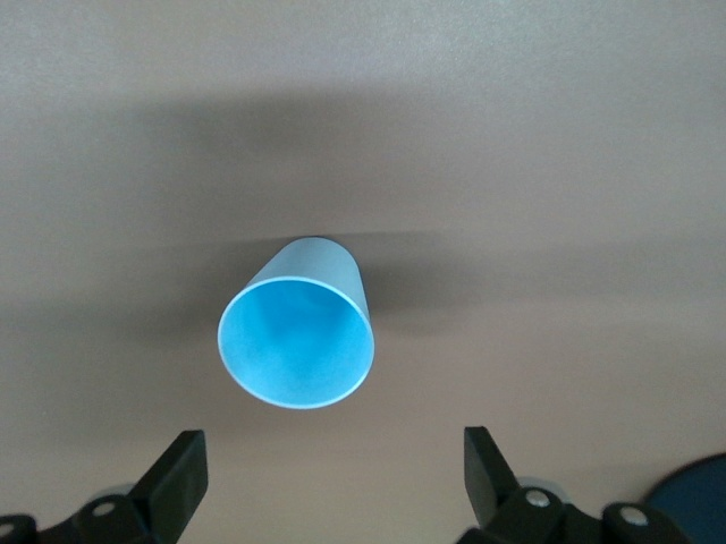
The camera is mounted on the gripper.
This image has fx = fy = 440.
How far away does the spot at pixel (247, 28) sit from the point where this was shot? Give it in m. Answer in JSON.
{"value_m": 0.229}
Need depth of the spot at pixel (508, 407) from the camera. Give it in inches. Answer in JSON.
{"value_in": 13.1}
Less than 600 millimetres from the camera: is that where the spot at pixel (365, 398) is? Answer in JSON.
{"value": true}
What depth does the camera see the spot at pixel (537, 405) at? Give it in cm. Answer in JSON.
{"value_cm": 33.1}
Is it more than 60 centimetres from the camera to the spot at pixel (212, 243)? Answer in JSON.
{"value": false}
